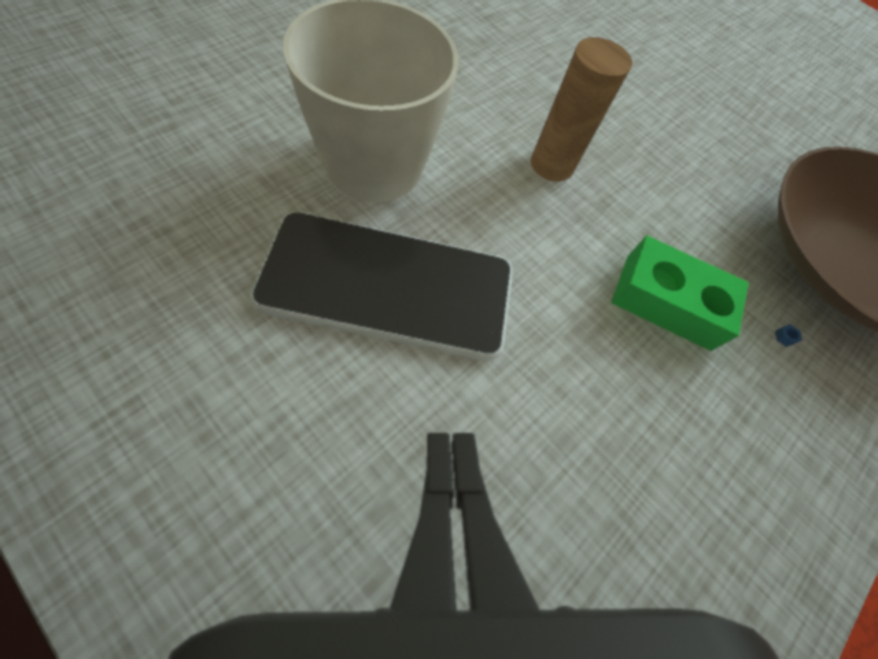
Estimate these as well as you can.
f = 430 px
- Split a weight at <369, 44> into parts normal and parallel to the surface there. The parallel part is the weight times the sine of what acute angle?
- 82 degrees
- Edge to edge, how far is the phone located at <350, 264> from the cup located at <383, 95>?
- 0.9 in
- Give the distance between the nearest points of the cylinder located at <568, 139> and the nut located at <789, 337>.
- 7.0 in
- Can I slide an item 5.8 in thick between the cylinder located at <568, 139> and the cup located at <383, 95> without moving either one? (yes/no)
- No
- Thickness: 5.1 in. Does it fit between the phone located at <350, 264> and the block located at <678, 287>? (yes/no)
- No
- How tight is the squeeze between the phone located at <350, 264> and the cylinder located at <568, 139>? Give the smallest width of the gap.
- 3.5 in
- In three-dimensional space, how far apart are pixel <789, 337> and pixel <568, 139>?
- 7.8 in
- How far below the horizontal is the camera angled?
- 64 degrees
